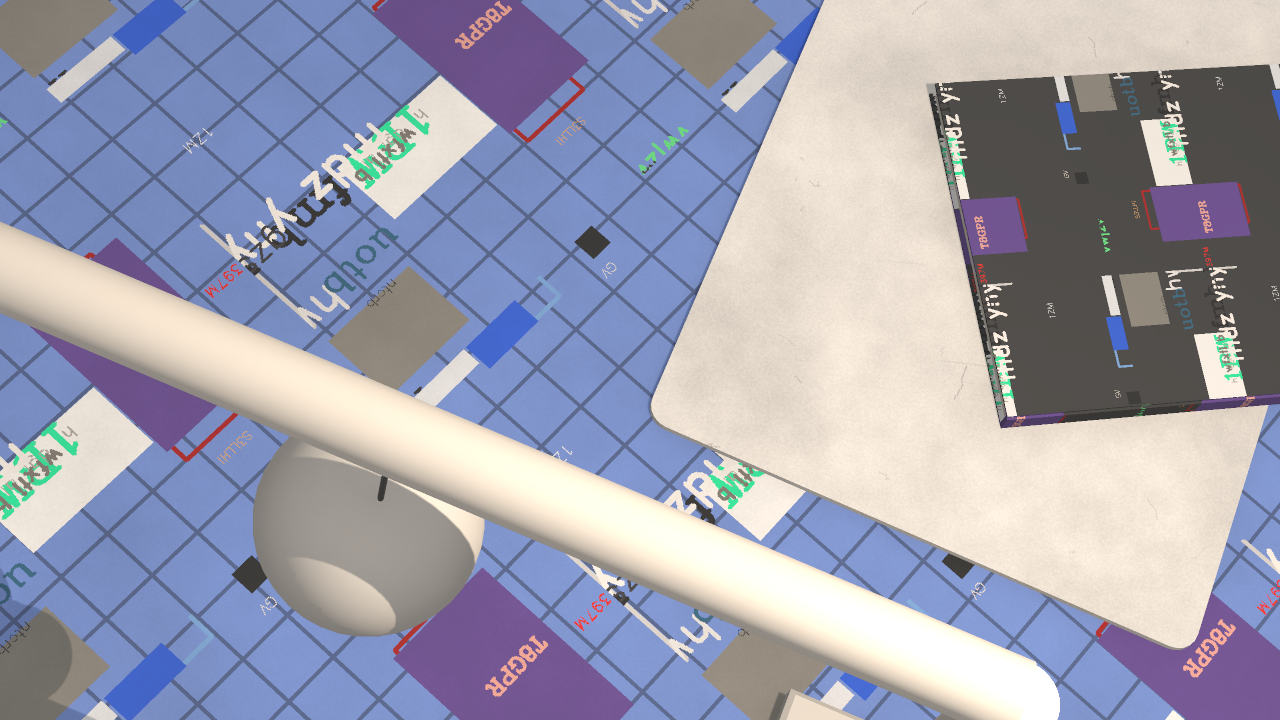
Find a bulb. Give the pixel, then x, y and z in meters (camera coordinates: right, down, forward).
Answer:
[358, 544], at (-0.066, 0.044, 0.574)

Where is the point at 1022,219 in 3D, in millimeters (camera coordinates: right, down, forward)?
(144, -53, 916)

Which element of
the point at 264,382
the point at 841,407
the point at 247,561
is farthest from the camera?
the point at 841,407

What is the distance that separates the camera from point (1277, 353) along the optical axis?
91.2 centimetres

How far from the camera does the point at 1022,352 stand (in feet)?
2.94

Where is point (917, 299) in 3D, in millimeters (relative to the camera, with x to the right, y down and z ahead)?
(103, -23, 907)

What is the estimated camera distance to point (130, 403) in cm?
84.5

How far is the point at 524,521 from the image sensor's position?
52.9cm

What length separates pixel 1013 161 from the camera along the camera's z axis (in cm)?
92.6

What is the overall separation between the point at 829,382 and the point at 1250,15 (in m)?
0.25

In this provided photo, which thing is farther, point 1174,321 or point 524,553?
point 1174,321

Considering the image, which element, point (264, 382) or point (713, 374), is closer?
point (264, 382)

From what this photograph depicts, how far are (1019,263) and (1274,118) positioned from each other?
0.423 ft

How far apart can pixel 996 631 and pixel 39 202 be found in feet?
1.23

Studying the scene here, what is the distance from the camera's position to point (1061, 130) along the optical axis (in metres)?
0.93

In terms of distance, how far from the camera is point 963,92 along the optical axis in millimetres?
934

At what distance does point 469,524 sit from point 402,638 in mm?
248

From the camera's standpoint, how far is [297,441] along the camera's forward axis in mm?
590
